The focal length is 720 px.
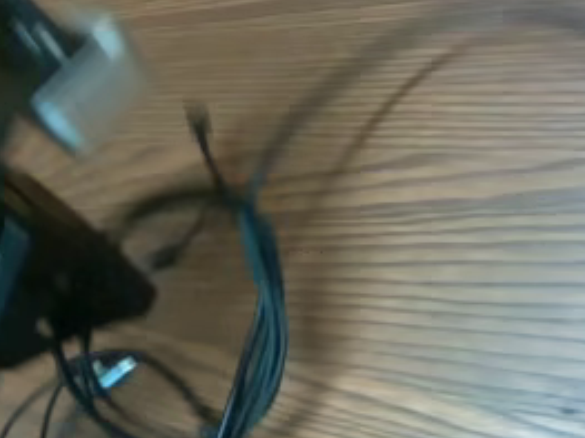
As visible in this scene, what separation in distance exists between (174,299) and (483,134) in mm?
202

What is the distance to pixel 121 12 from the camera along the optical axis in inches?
20.42

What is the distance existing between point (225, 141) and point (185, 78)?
0.058 metres

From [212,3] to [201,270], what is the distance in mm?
175

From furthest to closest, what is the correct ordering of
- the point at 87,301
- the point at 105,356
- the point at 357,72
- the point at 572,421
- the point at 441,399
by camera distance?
the point at 105,356 → the point at 357,72 → the point at 441,399 → the point at 572,421 → the point at 87,301

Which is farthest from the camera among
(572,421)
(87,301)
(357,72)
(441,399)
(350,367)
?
(357,72)

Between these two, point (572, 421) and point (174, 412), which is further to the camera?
point (174, 412)

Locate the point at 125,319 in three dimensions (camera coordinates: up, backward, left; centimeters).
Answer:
(-4.4, -31.2, 7.4)

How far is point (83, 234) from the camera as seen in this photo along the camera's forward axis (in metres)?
0.261

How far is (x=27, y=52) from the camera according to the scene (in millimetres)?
247

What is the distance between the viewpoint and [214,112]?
1.502ft

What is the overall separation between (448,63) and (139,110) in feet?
0.685

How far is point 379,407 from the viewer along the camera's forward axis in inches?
14.41

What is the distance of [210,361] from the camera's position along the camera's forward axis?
42.0cm

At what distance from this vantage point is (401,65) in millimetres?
403

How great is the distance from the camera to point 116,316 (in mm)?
305

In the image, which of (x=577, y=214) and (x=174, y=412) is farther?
(x=174, y=412)

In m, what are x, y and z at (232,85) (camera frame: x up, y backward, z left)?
(0.082, -0.455, 0.039)

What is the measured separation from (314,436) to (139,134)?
233 mm

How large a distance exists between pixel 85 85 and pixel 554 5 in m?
0.240

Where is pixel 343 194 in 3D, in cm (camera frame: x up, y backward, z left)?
(1.2, -40.2, -2.6)

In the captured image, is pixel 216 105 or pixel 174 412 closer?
pixel 174 412

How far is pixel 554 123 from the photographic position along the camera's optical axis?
35.8 cm
